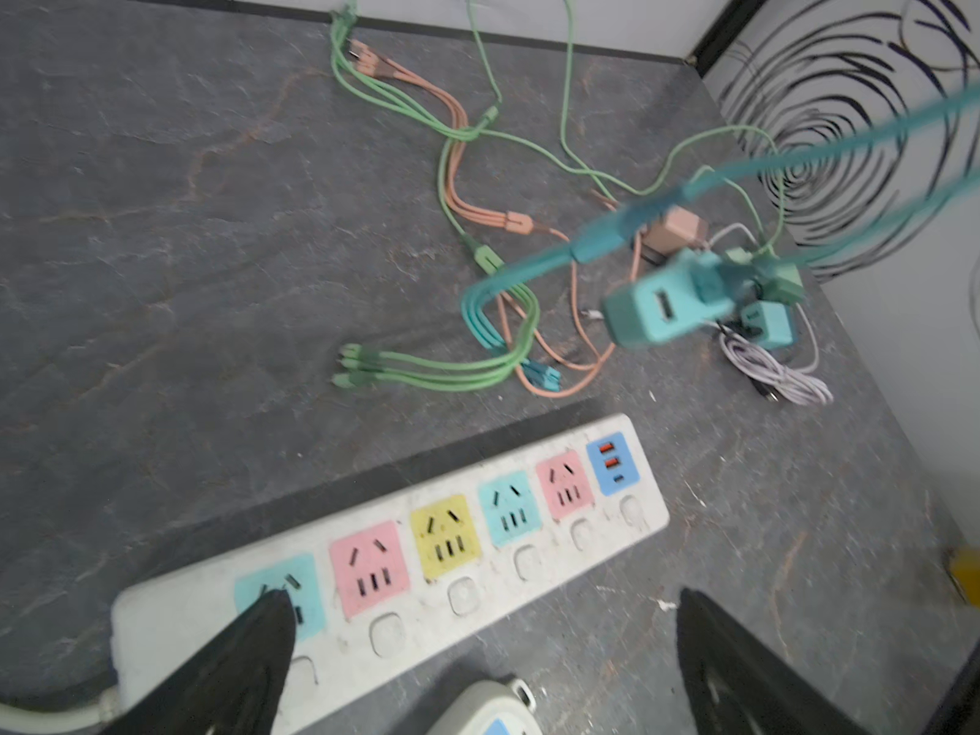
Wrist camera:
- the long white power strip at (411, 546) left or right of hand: Left
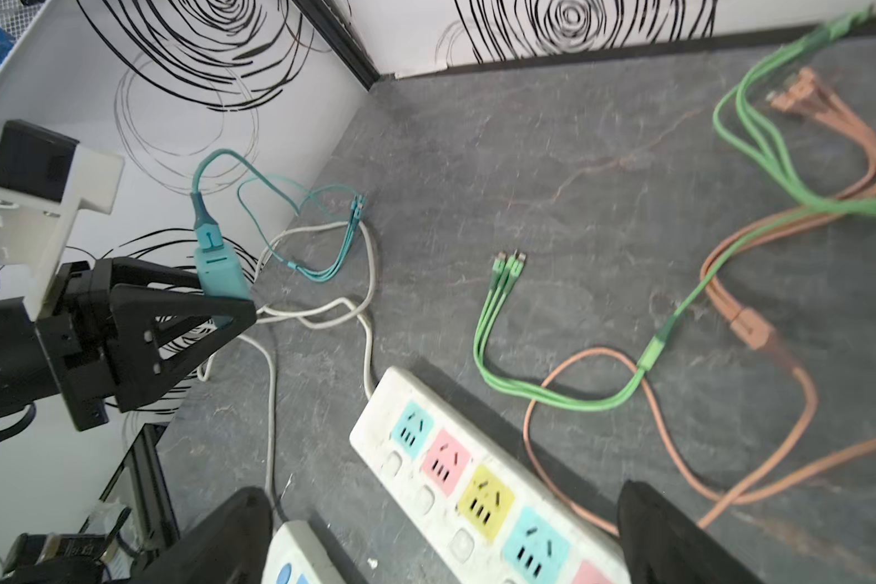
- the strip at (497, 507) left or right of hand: Right
